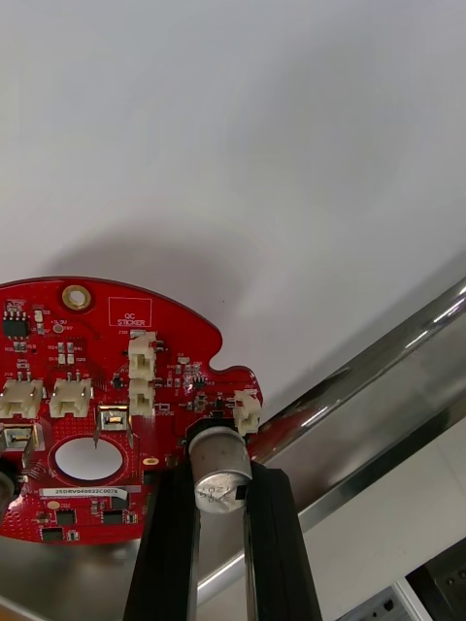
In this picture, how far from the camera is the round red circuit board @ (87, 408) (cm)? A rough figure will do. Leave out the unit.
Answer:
10
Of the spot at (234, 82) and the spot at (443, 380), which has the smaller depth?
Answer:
spot at (234, 82)
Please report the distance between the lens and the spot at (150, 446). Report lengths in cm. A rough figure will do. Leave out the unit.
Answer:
12
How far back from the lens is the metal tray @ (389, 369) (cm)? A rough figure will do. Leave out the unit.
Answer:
14
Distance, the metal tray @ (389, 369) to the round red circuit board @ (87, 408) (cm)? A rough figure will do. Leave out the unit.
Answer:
11
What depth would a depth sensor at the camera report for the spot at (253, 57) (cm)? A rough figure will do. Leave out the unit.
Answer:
11
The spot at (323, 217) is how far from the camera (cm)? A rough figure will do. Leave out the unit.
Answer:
13
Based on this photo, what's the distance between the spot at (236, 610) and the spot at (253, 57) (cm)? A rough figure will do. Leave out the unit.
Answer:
25
